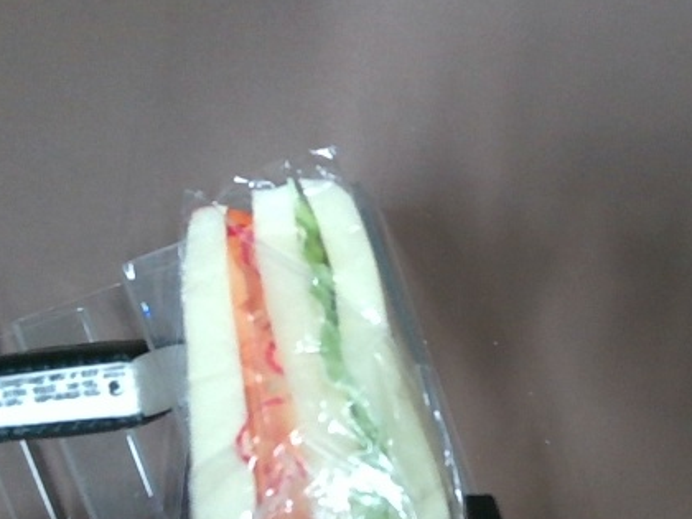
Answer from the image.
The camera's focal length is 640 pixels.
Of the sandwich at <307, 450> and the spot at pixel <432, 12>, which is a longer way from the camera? Probably the spot at pixel <432, 12>.
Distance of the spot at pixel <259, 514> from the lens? It's roughly 10.7 cm from the lens.
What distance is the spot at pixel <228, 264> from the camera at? Roughly 13.9 cm from the viewpoint.
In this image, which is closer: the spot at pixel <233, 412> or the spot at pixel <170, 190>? The spot at pixel <233, 412> is nearer.
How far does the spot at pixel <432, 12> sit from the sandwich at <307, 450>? I get 28.0 cm.
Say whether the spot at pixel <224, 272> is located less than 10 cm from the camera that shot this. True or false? false
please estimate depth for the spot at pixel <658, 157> It's about 32.1 cm away.
